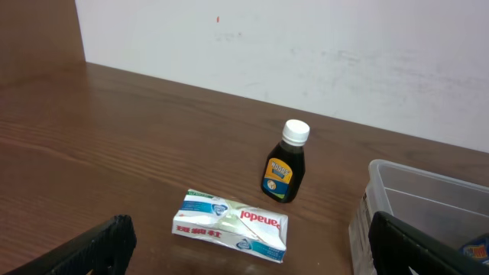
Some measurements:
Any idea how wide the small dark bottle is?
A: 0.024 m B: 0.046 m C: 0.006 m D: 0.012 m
B
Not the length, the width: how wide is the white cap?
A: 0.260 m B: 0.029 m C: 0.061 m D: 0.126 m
B
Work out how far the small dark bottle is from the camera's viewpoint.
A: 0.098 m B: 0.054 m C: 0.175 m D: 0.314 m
D
